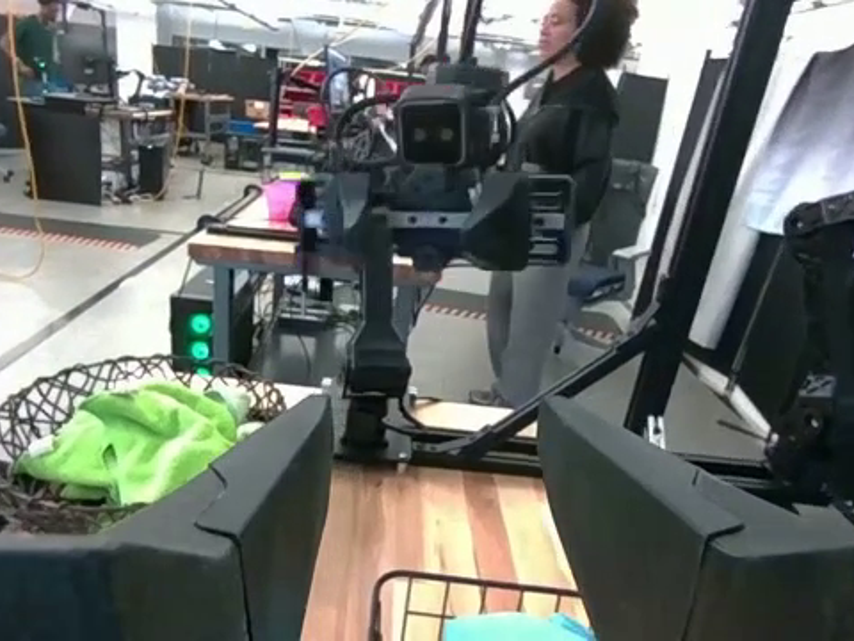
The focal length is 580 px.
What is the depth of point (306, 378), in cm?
247.4
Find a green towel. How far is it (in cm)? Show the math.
Pixel: (143, 437)
Endpoints: (16, 467), (237, 427)
Apparent size = √((237 - 16)² + (467 - 427)²) = 225 px
True size ≈ 22.2 cm
Depth = focal length · true size / apparent size = 580 · 22.2 / 225 = 57.2 cm
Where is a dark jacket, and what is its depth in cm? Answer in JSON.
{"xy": [566, 127], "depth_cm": 180.1}
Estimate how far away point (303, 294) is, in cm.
292.0
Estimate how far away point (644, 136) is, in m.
3.752
